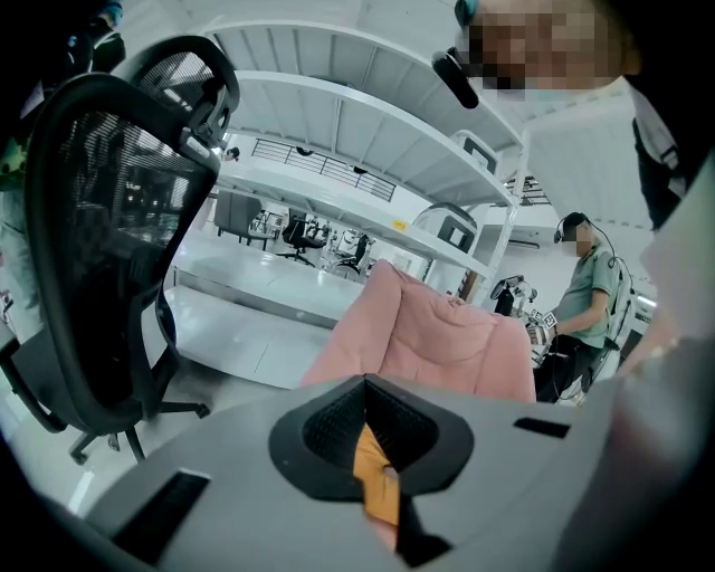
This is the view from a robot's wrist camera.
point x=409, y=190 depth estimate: 1101 millimeters
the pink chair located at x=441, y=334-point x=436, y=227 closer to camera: The pink chair located at x=441, y=334
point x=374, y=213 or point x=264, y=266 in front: Point x=374, y=213
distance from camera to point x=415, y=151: 664 millimeters
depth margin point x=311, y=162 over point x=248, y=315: 3954 millimeters
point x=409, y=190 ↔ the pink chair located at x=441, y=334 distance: 1054 millimeters
